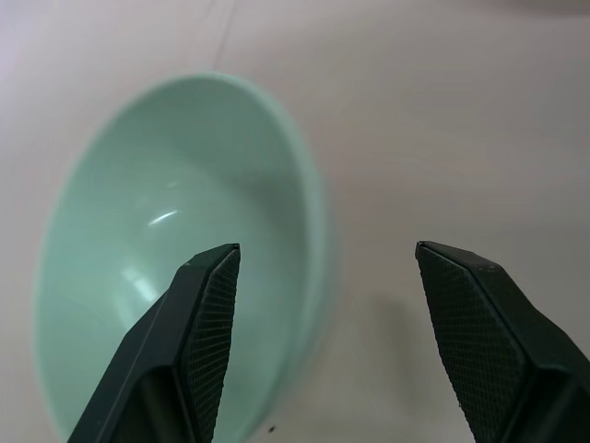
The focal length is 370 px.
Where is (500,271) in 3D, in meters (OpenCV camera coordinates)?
(0.042, 0.010, 0.075)

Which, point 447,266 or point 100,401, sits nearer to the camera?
point 100,401

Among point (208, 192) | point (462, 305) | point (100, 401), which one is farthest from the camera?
point (208, 192)

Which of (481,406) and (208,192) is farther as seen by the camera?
(208,192)

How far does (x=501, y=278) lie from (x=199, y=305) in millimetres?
60

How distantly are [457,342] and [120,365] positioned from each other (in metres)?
0.068

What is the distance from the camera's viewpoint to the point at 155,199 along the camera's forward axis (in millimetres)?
186

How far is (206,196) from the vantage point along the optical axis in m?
0.177

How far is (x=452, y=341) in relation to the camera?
83 millimetres

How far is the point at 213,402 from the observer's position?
75mm

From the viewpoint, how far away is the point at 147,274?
0.597 ft

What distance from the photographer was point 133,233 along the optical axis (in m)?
0.188

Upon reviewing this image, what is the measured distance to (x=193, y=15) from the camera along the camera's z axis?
0.922ft

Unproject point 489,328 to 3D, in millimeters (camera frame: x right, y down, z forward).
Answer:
(36, 20, 67)

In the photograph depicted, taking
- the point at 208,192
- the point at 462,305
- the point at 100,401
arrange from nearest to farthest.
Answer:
the point at 100,401 → the point at 462,305 → the point at 208,192

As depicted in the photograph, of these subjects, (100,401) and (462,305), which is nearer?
(100,401)

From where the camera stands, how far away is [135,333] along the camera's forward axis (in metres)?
0.065

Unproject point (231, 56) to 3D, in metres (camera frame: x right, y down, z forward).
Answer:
(-0.042, -0.111, 0.241)

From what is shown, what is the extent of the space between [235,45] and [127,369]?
23.5 centimetres

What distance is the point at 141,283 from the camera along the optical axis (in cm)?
18.1

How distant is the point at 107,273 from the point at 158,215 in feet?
0.131

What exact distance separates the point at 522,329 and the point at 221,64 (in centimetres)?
23.7

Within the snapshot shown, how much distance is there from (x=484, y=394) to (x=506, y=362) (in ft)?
0.036
